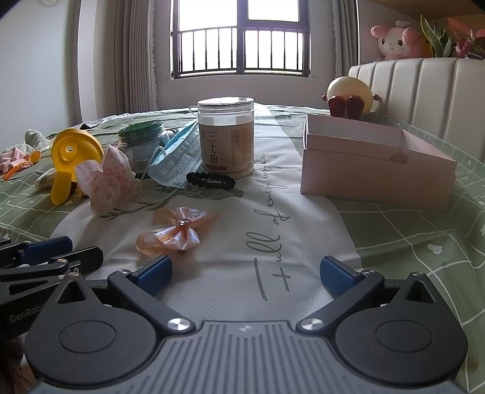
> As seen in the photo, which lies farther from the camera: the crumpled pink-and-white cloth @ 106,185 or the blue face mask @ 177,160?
The blue face mask.
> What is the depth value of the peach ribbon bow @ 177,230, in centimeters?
Approximately 17 centimeters.
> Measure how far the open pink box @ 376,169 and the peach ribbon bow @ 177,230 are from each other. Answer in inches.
Approximately 8 inches.
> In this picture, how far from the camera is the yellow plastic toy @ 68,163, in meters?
Approximately 0.24 meters.
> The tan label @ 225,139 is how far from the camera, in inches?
Approximately 10 inches.
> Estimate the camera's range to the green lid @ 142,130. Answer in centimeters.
Approximately 25 centimeters.
